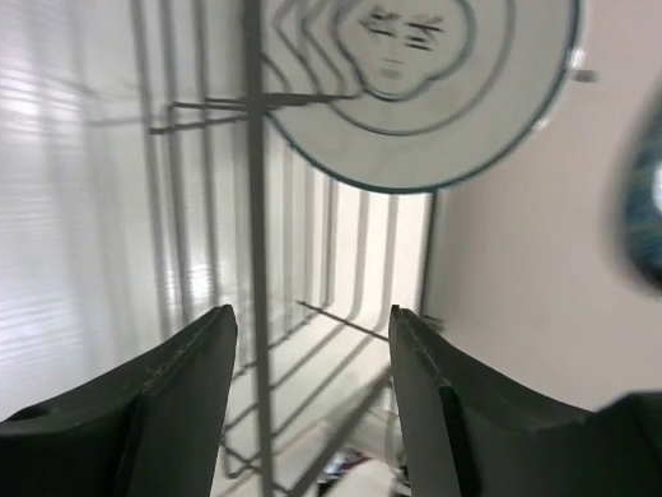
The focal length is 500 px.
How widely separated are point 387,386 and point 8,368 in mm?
524

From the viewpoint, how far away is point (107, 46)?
0.253 metres

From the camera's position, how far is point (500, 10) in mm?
294

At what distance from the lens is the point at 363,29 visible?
1.054 ft

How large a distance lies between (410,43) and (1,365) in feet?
0.961

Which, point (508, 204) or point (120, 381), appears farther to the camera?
point (508, 204)

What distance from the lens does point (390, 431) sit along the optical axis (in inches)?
25.21

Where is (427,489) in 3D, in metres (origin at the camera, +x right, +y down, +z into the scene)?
(0.017, 0.042, 0.086)

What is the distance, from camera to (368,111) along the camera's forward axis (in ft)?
1.128

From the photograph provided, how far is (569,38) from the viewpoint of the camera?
279 millimetres

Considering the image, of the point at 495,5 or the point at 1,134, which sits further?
the point at 495,5

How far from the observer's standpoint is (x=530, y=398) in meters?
0.077

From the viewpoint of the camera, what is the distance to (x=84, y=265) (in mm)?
268

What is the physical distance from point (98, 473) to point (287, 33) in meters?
0.314

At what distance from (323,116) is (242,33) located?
77mm

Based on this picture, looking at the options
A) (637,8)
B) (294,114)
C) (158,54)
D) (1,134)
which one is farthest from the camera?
(637,8)

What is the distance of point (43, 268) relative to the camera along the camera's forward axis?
0.248 metres

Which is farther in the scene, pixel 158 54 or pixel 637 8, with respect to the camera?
pixel 637 8

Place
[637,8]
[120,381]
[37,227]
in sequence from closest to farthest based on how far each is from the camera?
1. [120,381]
2. [37,227]
3. [637,8]

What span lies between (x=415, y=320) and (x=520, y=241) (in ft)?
3.129

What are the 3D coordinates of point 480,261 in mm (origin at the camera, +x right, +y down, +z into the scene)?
(315, 28, 1048)

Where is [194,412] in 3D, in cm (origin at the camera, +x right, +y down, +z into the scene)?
(-2.8, 3.3, 10.0)

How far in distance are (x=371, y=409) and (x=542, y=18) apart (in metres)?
0.518
